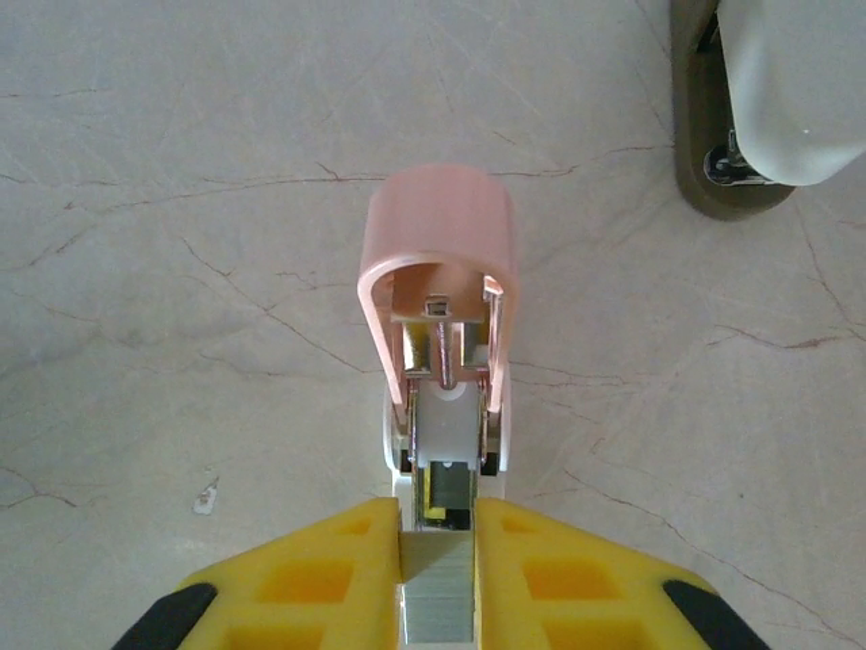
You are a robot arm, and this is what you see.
What planar move lines the claw up with the staples near (436, 603), no forward motion?

Right 0 millimeters, down 19 millimeters.

How far are the gripper fingertips from the open stapler near (436, 230)?

About 54 millimeters.

